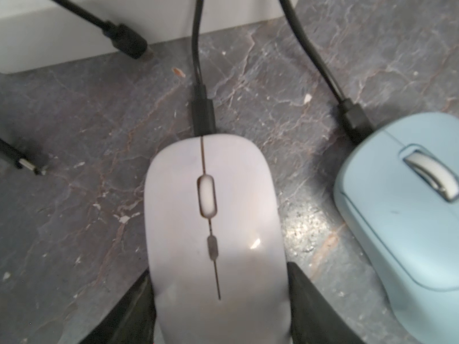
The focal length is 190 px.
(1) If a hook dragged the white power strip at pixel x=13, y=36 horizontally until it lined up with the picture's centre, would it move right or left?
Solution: Right.
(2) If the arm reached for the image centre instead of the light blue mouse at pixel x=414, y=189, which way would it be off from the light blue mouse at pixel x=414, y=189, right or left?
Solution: Left.
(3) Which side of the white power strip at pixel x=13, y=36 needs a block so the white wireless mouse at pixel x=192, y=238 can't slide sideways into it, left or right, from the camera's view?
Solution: Right.
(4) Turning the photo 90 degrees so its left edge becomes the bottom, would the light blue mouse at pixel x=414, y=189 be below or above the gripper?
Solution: Above.
